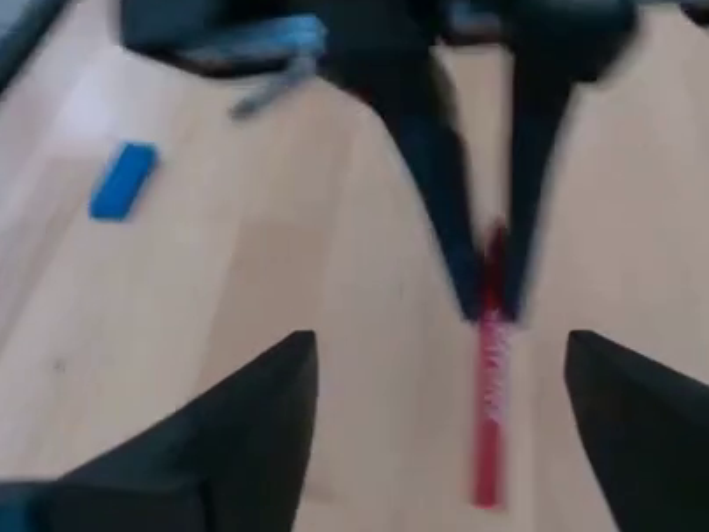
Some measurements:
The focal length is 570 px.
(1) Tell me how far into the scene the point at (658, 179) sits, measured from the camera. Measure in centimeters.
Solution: around 26.6 centimeters
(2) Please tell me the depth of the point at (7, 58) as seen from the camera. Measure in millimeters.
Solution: around 390 millimeters
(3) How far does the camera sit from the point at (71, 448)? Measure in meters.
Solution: around 0.234 meters
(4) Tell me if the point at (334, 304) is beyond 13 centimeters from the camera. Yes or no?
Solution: yes
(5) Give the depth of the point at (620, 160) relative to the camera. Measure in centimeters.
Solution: around 27.7 centimeters
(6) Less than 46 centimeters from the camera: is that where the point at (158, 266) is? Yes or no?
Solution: yes
